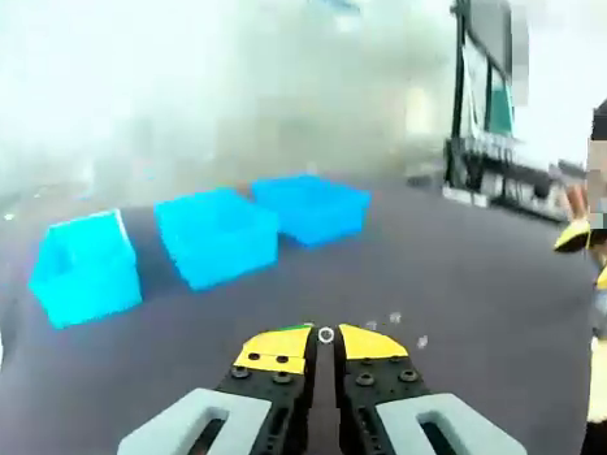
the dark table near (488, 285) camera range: 27 cm.
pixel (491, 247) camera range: 36 cm.
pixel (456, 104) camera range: 77 cm.
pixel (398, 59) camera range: 85 cm.
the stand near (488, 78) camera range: 103 cm.
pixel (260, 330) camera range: 22 cm.
